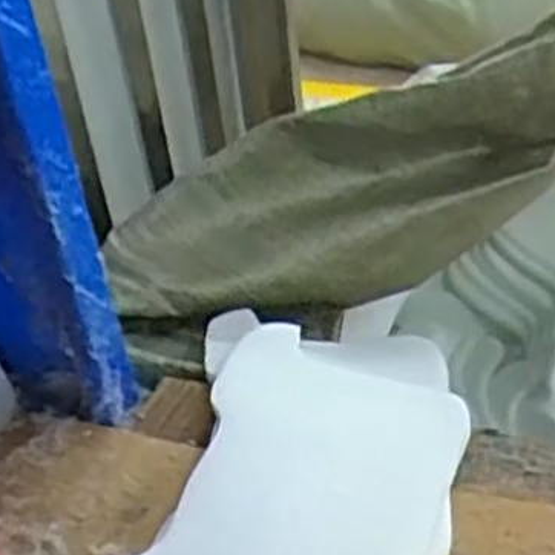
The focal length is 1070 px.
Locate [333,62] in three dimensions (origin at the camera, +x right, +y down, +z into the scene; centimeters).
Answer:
(11.2, -41.9, 214.0)

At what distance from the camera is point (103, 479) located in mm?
527

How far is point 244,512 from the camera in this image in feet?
1.612

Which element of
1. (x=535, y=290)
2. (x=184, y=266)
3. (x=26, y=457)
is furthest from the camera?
(x=535, y=290)

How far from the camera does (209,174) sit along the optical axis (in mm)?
679

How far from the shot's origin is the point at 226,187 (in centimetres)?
68.6

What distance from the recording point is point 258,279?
2.173ft

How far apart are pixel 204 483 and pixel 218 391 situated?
0.074 meters

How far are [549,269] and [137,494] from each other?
486 mm

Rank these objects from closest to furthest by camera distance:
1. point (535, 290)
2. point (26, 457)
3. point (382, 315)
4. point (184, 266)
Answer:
1. point (26, 457)
2. point (184, 266)
3. point (382, 315)
4. point (535, 290)

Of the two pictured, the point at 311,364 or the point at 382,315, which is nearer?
the point at 311,364

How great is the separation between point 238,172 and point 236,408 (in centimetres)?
19.1

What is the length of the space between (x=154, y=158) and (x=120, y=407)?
0.355 meters

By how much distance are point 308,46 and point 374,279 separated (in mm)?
1508

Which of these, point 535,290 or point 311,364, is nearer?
point 311,364

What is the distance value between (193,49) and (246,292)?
306 millimetres

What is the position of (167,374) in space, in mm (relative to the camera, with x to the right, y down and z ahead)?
(-62, 56, 614)

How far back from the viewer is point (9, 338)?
1.880ft

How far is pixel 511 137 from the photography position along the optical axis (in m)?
0.692

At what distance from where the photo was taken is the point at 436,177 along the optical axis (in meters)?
0.721

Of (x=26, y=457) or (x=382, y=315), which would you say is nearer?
(x=26, y=457)

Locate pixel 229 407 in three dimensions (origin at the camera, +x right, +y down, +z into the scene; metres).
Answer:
(-0.025, 0.066, 0.545)

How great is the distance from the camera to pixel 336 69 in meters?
2.126
